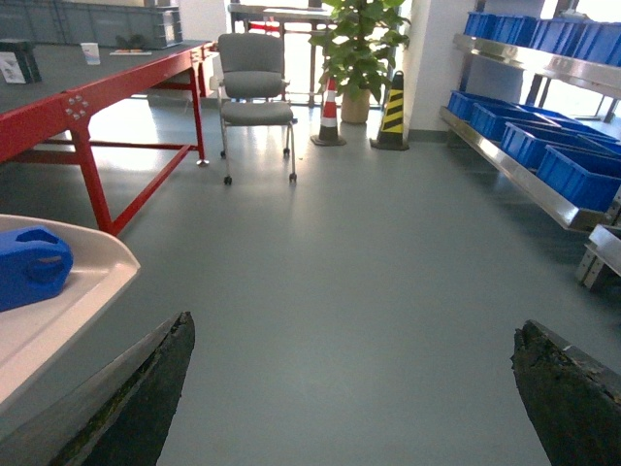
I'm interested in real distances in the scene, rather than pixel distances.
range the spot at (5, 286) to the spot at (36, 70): 61.1 inches
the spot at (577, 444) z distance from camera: 3.1 inches
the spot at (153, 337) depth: 3.4 inches
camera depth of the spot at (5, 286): 10.7 inches
